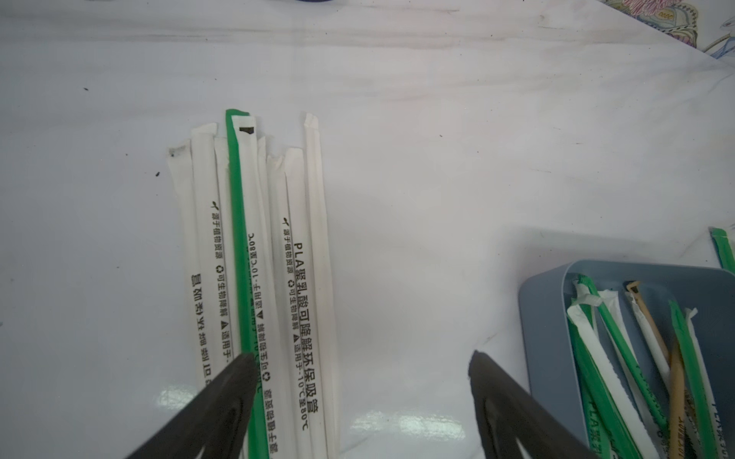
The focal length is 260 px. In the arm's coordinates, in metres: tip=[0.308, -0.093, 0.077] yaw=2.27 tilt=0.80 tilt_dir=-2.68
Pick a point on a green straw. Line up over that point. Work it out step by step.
Green straw: at (249, 338)
Spot straight below the gripper: (339, 347)
Offset right in the picture ≈ -0.052 m
Offset up in the picture ≈ 0.005 m
Picture right, in the arm's axes = (cos(yaw), sin(yaw)) = (cos(2.27), sin(2.27)) = (-0.644, 0.765)
Picture up, in the arm's axes = (-sin(yaw), cos(yaw)) = (-0.765, -0.644)
Move = offset right * picture right + offset up * picture up = -0.052 * (-0.644, 0.765) + 0.005 * (-0.765, -0.644) = (0.030, -0.043) m
New position = tip + move = (0.308, -0.093) + (0.030, -0.043) = (0.338, -0.136) m
Length of the move = sqrt(0.030^2 + (-0.043)^2) = 0.052 m
Lined up before the move (within 0.02 m)? 0.052 >= 0.02, so no
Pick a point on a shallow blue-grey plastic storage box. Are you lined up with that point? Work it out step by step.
Shallow blue-grey plastic storage box: at (547, 287)
Spot straight below the gripper: (339, 347)
Offset right in the picture ≈ 0.133 m
Offset up in the picture ≈ 0.033 m
Picture right, in the arm's axes = (cos(yaw), sin(yaw)) = (cos(2.27), sin(2.27)) = (-0.644, 0.765)
Picture up, in the arm's axes = (-sin(yaw), cos(yaw)) = (-0.765, -0.644)
Move = offset right * picture right + offset up * picture up = 0.133 * (-0.644, 0.765) + 0.033 * (-0.765, -0.644) = (-0.111, 0.080) m
New position = tip + move = (0.308, -0.093) + (-0.111, 0.080) = (0.197, -0.013) m
Length of the move = sqrt((-0.111)^2 + 0.080^2) = 0.137 m
Lined up (within 0.02 m)? 0.137 >= 0.02, so no
